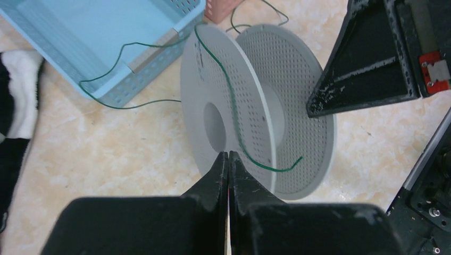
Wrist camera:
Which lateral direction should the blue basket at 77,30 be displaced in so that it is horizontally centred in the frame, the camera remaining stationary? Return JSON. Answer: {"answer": "right"}
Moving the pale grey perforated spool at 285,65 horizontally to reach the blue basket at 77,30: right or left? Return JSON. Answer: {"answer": "left"}
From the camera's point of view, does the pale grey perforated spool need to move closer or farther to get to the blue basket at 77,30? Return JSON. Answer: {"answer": "farther"}
